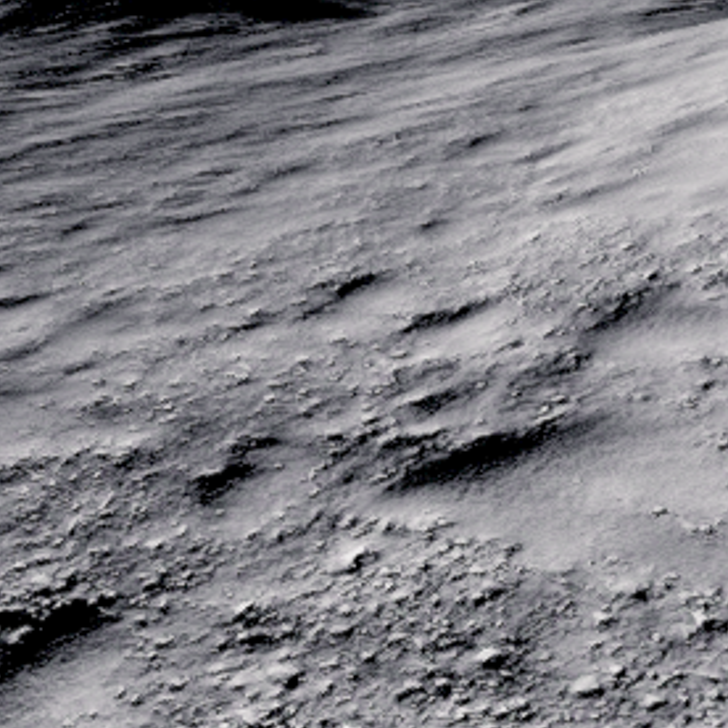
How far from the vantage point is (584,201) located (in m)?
7.82

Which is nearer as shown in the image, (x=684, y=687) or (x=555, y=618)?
(x=684, y=687)

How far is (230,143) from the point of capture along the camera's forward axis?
12414mm

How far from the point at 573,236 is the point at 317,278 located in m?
1.99

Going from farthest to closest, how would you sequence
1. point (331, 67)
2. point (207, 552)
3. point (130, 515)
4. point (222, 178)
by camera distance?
point (331, 67) > point (222, 178) > point (130, 515) > point (207, 552)

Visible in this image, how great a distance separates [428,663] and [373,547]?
0.77 metres

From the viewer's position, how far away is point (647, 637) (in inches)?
129

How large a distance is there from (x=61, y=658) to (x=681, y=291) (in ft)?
14.3

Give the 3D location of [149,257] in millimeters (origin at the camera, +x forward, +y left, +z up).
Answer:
(8352, 2178, 1051)

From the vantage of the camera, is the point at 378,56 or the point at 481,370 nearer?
the point at 481,370

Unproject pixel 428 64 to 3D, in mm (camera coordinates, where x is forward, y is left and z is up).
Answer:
(16175, -952, 5186)

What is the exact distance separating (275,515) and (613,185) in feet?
16.3

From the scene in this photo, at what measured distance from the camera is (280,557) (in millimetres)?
4026

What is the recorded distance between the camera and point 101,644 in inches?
140

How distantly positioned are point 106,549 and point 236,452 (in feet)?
3.43

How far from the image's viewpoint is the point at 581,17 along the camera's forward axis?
17693mm

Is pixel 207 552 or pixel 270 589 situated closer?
pixel 270 589

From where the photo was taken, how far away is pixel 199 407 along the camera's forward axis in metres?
5.45

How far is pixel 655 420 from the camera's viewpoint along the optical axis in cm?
452

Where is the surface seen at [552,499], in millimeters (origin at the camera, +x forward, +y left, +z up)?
(4073, -830, -646)

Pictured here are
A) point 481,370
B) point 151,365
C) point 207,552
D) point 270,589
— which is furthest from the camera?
point 151,365

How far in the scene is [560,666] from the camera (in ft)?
10.6

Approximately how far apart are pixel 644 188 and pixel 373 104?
22.3 feet
